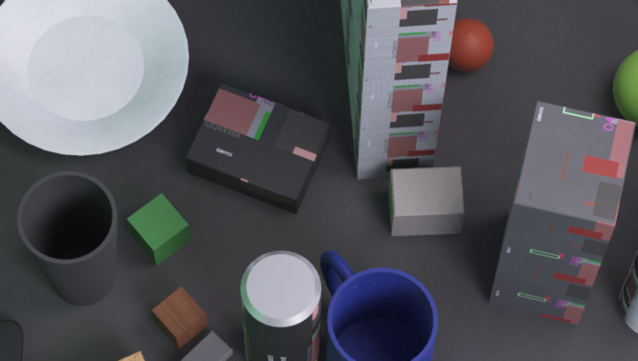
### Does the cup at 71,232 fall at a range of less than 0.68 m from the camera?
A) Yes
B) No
B

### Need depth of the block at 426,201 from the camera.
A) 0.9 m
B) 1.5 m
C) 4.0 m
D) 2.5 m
B

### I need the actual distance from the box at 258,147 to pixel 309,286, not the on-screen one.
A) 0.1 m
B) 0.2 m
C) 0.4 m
B

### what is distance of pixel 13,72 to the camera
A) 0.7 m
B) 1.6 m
B

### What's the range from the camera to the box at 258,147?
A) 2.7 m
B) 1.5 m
B

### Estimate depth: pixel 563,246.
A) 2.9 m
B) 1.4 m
B

